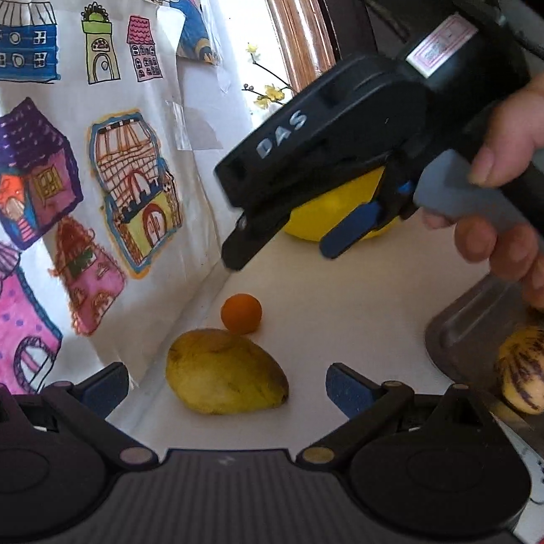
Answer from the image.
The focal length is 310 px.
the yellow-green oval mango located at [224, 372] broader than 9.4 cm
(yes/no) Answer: no
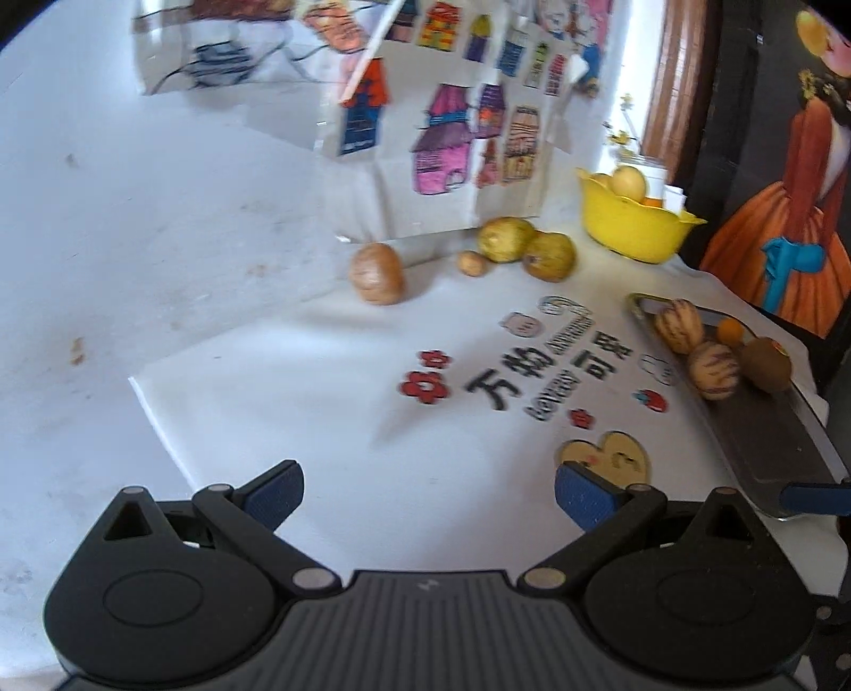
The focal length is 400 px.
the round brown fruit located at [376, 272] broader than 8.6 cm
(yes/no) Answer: no
